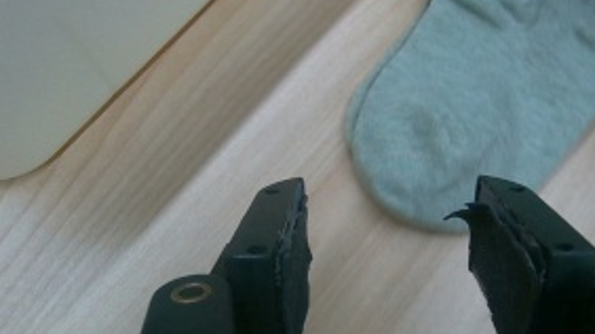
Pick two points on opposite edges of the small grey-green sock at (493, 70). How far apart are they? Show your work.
Actual size ≈ 8.1 cm
Edges: (423, 18), (578, 134)
Apparent size = √((578 − 423)² + (134 − 18)²) = 194 px
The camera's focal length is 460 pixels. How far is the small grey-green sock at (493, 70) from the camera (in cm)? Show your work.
Depth = focal length × actual size ÷ apparent size = 460 × 8.1 ÷ 194 = 19.2 cm
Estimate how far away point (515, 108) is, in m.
0.19
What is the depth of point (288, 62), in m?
0.18
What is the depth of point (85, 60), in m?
0.14
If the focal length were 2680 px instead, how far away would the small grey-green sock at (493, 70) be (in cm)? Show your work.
Depth = focal length × actual size ÷ apparent size = 2680 × 8.1 ÷ 194 = 111.9 cm
